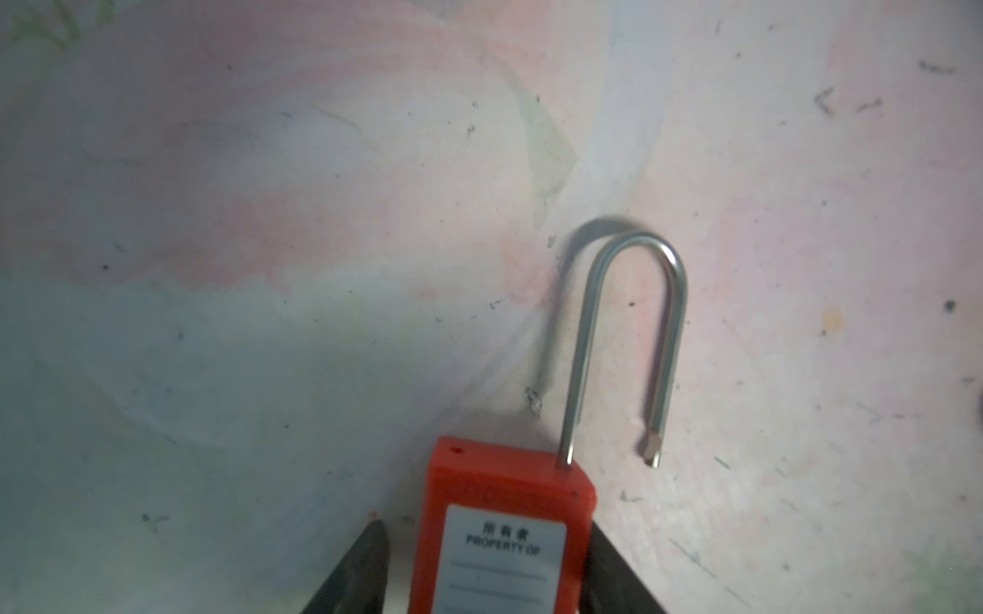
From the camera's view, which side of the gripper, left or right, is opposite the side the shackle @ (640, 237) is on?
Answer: Left.
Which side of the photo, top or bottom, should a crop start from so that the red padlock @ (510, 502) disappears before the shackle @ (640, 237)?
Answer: Bottom.
